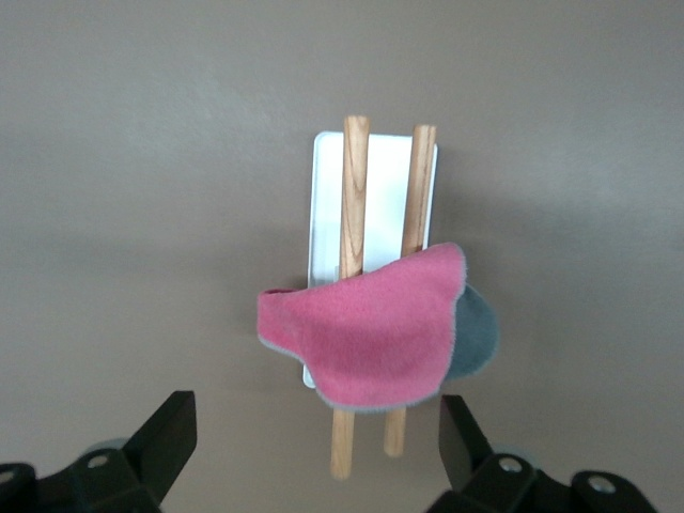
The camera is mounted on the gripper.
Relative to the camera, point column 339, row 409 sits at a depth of 0.27 m.
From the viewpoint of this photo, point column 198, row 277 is 0.39 m away.
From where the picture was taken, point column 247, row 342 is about 0.41 m away.
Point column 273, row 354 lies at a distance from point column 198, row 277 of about 0.10 m.
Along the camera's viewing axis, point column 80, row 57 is 0.35 m out.
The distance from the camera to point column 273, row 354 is 0.41 m.
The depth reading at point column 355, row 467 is 0.44 m.
